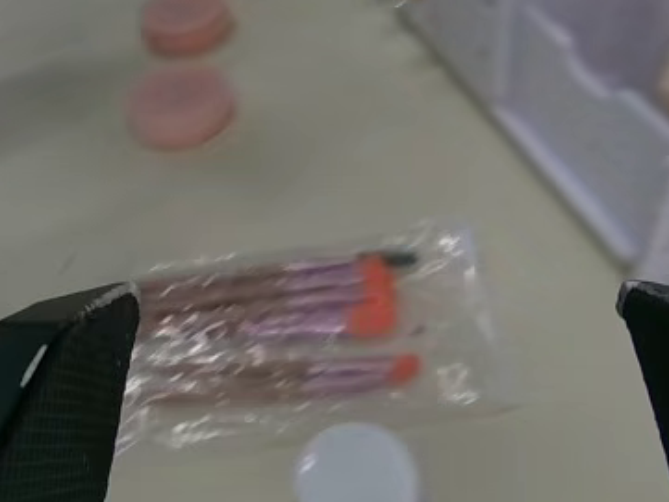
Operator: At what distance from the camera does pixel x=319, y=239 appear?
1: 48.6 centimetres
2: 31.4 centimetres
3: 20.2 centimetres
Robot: 2: 31.4 centimetres
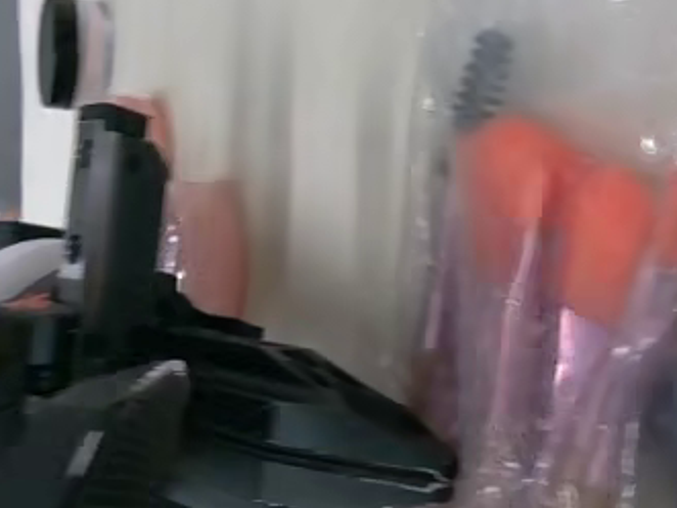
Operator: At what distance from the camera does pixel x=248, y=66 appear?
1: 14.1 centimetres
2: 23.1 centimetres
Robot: 2: 23.1 centimetres
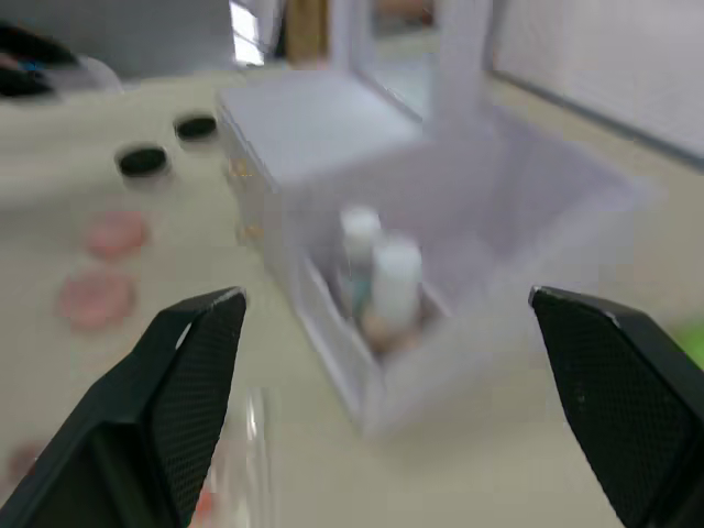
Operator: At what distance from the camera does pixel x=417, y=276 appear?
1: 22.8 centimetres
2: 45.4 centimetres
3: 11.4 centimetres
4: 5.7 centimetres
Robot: 1: 22.8 centimetres
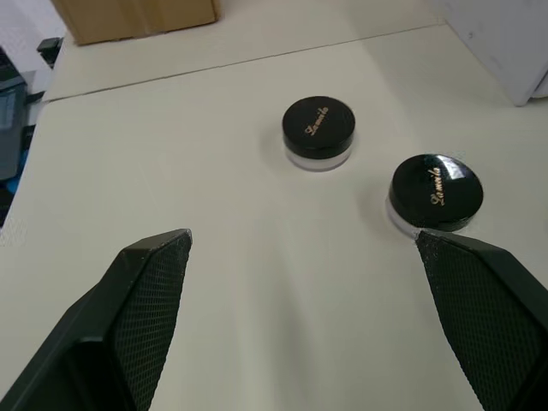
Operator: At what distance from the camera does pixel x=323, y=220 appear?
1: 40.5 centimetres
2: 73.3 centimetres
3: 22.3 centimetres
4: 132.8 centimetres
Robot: 3: 22.3 centimetres
